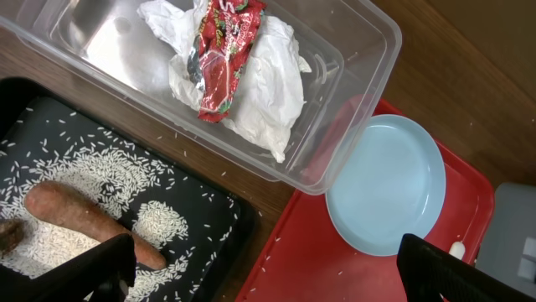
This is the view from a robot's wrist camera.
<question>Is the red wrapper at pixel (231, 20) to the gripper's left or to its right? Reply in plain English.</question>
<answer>In the photo, the red wrapper at pixel (231, 20) is found to the left of the gripper.</answer>
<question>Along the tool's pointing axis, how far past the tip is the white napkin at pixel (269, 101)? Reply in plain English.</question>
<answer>In the gripper's forward direction, the gap from the tips to the white napkin at pixel (269, 101) measures 22.7 centimetres.</answer>
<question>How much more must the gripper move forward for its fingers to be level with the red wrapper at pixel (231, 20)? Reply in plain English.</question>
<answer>Ignoring sideways offset, the red wrapper at pixel (231, 20) is ahead of the fingertips along the gripper's pointing direction by 23.7 centimetres.</answer>
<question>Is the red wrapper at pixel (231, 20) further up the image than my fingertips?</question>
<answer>Yes.</answer>
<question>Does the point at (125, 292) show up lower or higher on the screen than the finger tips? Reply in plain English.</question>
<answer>In the picture, the point at (125, 292) appears lower than the finger tips.</answer>
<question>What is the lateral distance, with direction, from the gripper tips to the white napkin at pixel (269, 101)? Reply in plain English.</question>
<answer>Centering the tool tip on the white napkin at pixel (269, 101) calls for a sideways translation of 0.1 centimetres to the right.</answer>
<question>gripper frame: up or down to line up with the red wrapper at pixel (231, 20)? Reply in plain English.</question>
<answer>For pointing at the red wrapper at pixel (231, 20), the required vertical shift in gripper coordinates is up.</answer>
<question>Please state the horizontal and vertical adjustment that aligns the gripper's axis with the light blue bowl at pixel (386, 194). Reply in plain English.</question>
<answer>The alignment correction needed for the light blue bowl at pixel (386, 194) in the end effector's frame is 16.2 centimetres to the right and 14.4 centimetres down.</answer>
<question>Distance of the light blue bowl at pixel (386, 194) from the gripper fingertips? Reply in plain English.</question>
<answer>The distance separating the light blue bowl at pixel (386, 194) from the fingertips is 32.3 centimetres.</answer>
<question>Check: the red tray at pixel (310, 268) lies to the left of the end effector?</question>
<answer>no</answer>
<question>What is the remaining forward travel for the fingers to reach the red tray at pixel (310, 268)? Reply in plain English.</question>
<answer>The along-axis distance from the fingertips to the red tray at pixel (310, 268) works out to 17.6 centimetres.</answer>
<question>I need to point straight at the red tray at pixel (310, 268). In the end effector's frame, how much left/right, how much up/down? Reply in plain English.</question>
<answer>To center the red tray at pixel (310, 268) on the tool axis, the gripper moves 5.4 centimetres to the right and 21.5 centimetres down.</answer>
